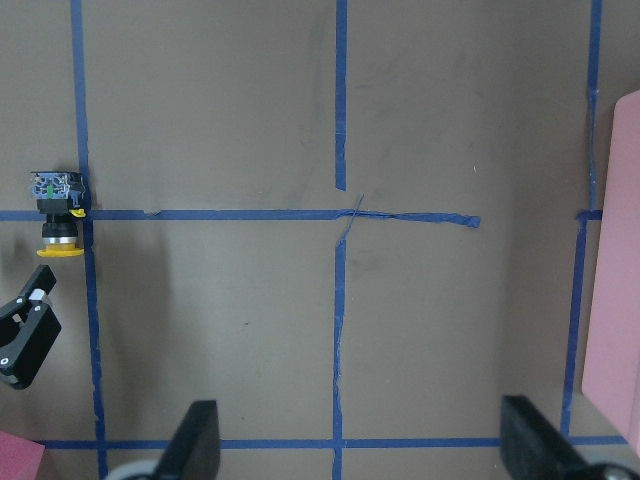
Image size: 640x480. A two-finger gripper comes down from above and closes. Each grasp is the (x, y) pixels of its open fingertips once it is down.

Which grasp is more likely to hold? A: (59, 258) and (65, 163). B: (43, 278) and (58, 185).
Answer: A

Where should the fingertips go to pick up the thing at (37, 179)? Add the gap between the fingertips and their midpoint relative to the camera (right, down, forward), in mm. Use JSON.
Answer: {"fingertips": [[64, 164], [72, 259]], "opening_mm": 89, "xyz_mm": [-236, -27, 433]}

